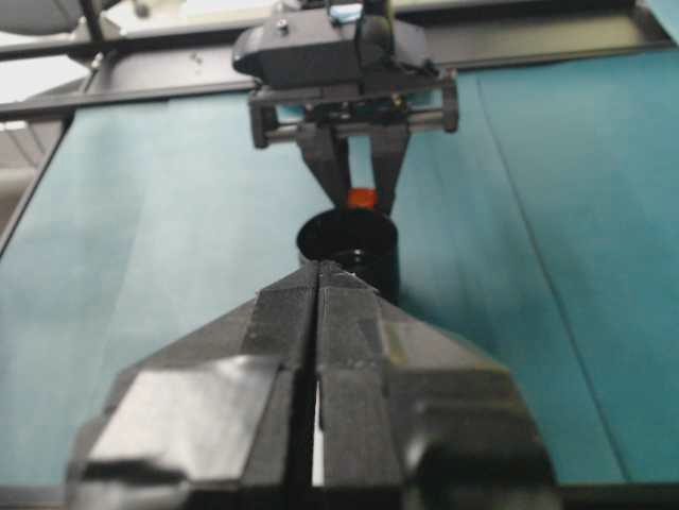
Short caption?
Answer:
Robot grippers at work
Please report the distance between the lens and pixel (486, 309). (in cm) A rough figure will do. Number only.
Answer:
50
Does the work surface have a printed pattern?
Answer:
No, it looks plain, with only a few thin seams or creases.
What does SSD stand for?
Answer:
Solid-state drive
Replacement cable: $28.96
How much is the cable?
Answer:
The replacement cable costs $28.96.
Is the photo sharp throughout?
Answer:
No, parts of it are blurry, including the nearest part of the gripper in front.
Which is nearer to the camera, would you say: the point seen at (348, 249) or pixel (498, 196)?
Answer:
point seen at (348, 249)
